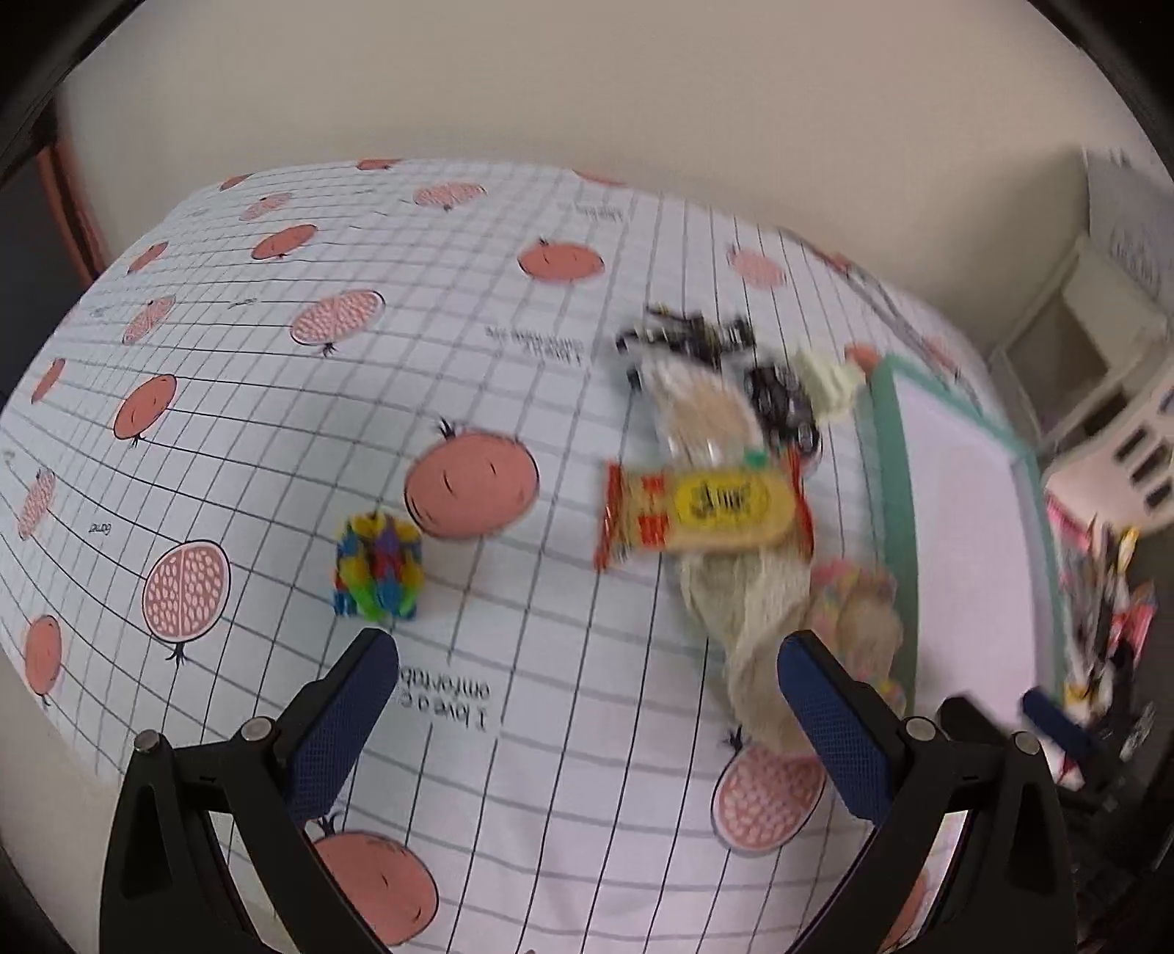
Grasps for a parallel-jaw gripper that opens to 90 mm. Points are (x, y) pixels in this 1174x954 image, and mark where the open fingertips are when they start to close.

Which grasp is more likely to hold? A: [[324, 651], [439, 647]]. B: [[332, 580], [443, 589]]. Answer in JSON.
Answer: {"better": "B", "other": "slips"}

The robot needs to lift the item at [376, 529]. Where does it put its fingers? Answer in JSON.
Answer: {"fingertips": [[327, 577], [451, 578]]}

